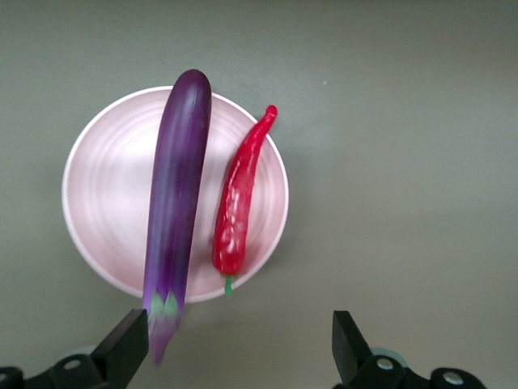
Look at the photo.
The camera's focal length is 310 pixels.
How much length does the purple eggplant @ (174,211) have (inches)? 9.6 inches
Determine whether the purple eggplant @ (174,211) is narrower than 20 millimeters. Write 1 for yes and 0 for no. 0
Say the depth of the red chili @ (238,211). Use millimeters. 279 millimeters
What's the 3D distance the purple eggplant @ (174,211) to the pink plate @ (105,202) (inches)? 3.3 inches
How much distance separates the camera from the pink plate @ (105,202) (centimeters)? 28.6 centimeters
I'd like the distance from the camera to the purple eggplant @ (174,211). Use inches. 9.7 inches
